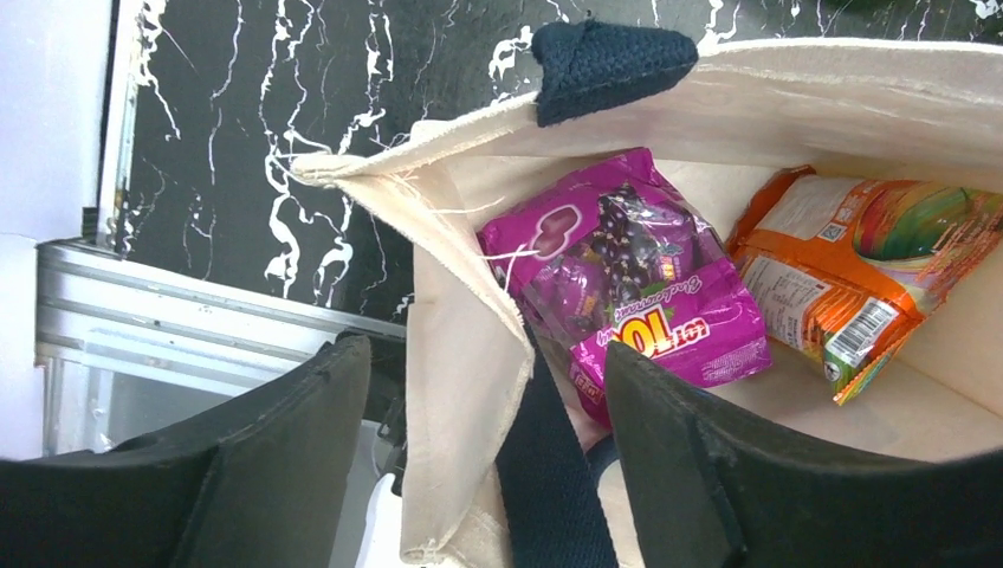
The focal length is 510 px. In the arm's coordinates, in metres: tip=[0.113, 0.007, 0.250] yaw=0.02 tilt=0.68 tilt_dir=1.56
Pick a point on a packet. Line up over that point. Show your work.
Packet: pixel (854, 249)
Spot straight below the gripper: (482, 262)
Offset right in the image ~ 0.213 m
Offset up in the image ~ 0.012 m
Image right, in the arm's axes = (cos(yaw), sin(yaw)) = (cos(0.02), sin(0.02)) = (1.000, 0.020)
Image up, in the arm's axes = (-sin(yaw), cos(yaw)) = (-0.020, 1.000)
Move = offset right * image right + offset up * image up = 0.213 * (1.000, 0.020) + 0.012 * (-0.020, 1.000) = (0.213, 0.016) m
Goal = tip + move = (0.113, 0.007) + (0.213, 0.016) = (0.326, 0.023) m
Distance to move = sqrt(0.213**2 + 0.016**2) = 0.214 m
Already lined up (within 0.02 m)? 0.214 >= 0.02, so no
